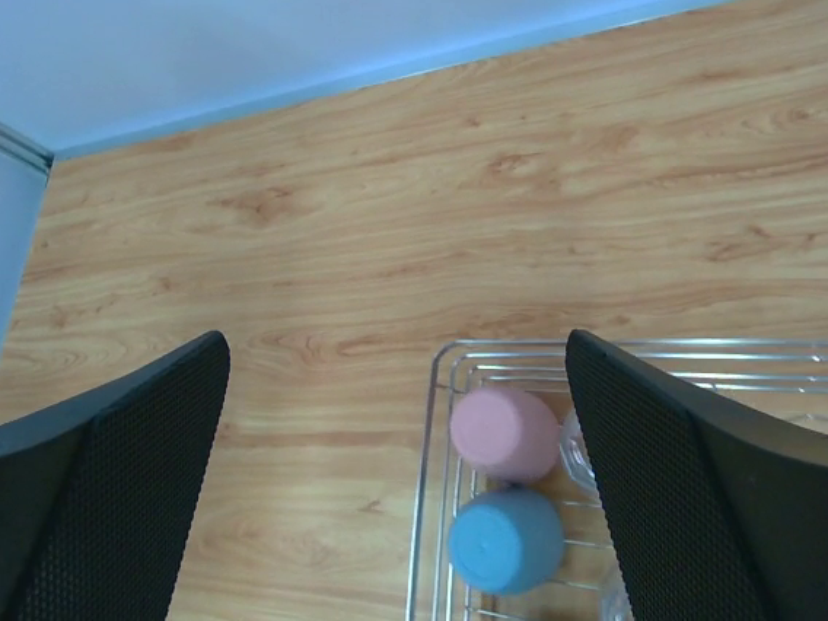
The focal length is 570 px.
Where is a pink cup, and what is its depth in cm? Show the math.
Position in the image: (503, 430)
Edge pixels: (503, 480), (507, 388)
Span in the image = √((507 - 503)² + (480 - 388)²) = 92 px
True span ≈ 6.4 cm
Depth = focal length · true span / span in the image = 570 · 6.4 / 92 = 39.7 cm
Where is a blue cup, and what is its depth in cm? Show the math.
Position in the image: (506, 534)
Edge pixels: (505, 490), (505, 594)
Span in the image = 594 - 490 = 104 px
True span ≈ 6.9 cm
Depth = focal length · true span / span in the image = 570 · 6.9 / 104 = 37.8 cm
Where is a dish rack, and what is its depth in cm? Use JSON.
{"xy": [811, 384], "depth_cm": 44.5}
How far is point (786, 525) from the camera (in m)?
0.065
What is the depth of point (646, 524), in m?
0.102
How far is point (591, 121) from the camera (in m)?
0.596
